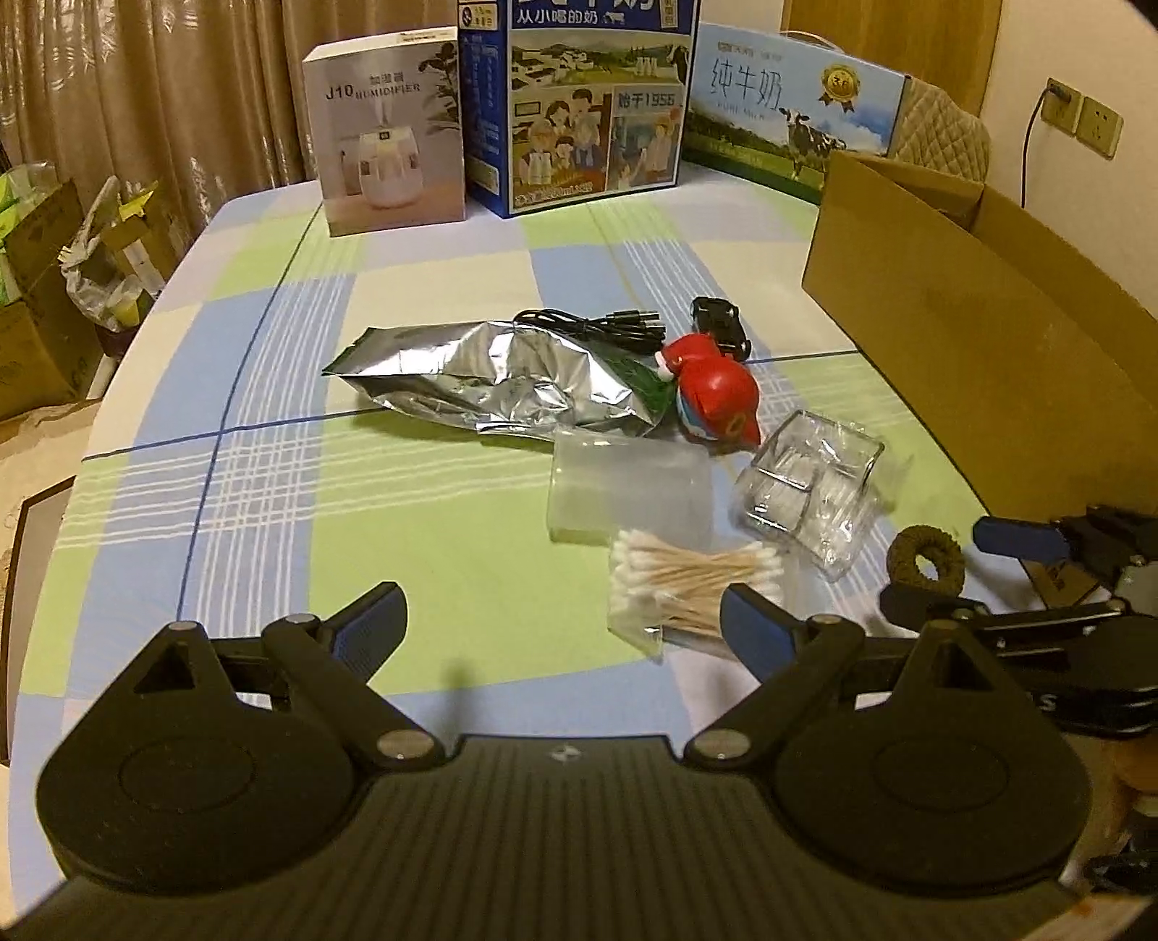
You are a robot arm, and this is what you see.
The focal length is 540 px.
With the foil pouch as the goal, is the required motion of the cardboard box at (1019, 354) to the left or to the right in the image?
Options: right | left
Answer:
left
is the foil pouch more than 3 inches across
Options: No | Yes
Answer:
No
